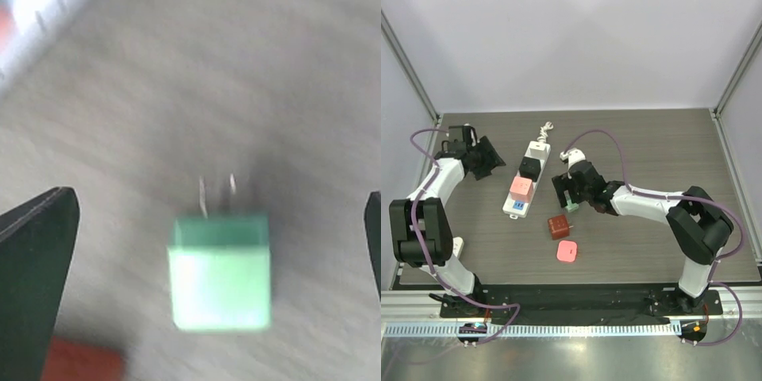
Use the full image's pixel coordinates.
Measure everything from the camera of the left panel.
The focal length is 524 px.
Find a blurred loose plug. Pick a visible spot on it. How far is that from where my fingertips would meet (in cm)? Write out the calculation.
Where the fingertips would meet: at (218, 206), depth ≈ 14.9 cm
Blurred loose plug: at (220, 271), depth ≈ 20.7 cm
Ahead = object depth − fingertip depth = 20.7 − 14.9 = 5.8 cm
Right of the fingertips ≈ 0.0 cm
Down from the fingertips ≈ 3.3 cm
Total distance = √(ahead² + right² + down²) = √(5.8² + 0.0² + 3.3²) = 6.7 cm
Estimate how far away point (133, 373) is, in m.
0.237
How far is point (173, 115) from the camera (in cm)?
24.4
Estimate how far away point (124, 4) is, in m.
0.250
